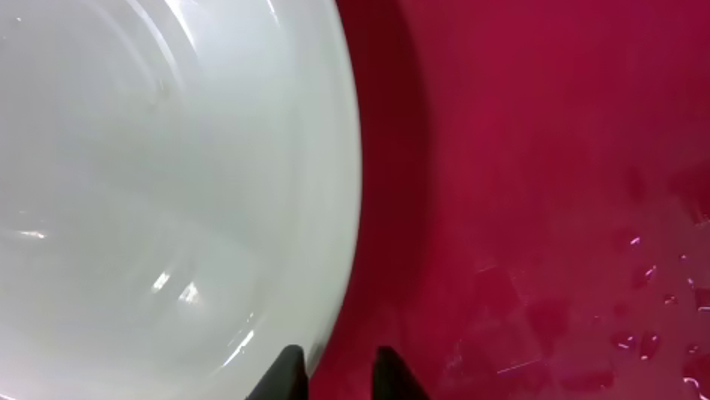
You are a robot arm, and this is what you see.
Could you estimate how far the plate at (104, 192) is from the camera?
12 cm from the camera.

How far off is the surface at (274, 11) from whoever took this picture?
Looks like 10 cm.

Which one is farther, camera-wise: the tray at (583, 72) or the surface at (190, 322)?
Looks like the surface at (190, 322).

